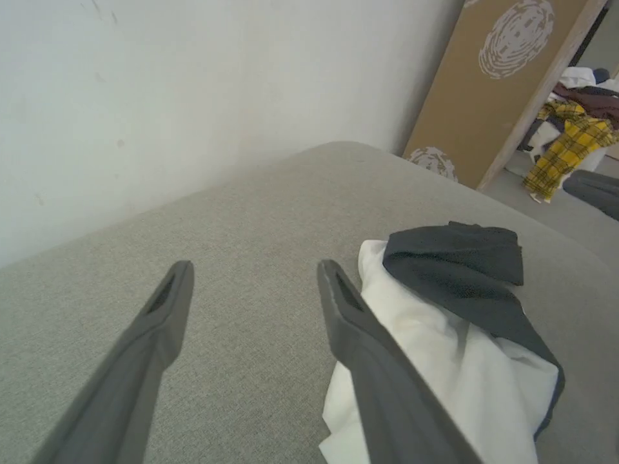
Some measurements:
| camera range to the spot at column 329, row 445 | 7.9in |
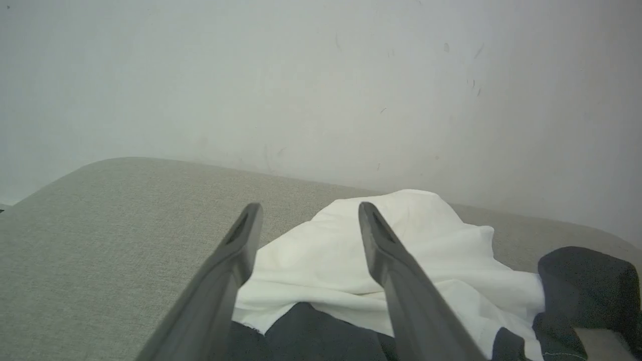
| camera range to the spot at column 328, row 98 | 19.8in |
